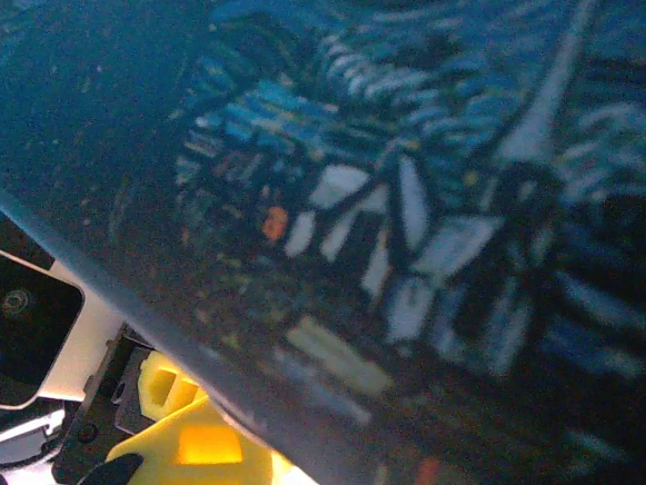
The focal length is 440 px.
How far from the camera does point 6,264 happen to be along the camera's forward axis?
130 millimetres

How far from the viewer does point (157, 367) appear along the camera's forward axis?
143 millimetres

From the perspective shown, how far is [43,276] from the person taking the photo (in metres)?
0.140

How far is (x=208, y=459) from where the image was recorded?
61mm

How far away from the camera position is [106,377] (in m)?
0.154

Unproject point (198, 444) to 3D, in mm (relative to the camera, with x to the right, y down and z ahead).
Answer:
(-19, 30, 65)

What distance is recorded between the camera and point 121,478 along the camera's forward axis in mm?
57

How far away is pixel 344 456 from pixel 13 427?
213 mm

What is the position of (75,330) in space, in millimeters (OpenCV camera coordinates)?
(-88, 32, 154)

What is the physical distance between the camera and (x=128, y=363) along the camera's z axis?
0.156 m

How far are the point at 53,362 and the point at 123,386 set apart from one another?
0.080 feet

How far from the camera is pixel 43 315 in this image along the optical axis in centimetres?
14.2

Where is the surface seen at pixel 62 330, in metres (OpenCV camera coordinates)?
(-0.089, 0.030, 0.147)

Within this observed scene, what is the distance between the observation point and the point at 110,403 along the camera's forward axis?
6.11 inches

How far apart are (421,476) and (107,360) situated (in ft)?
0.461
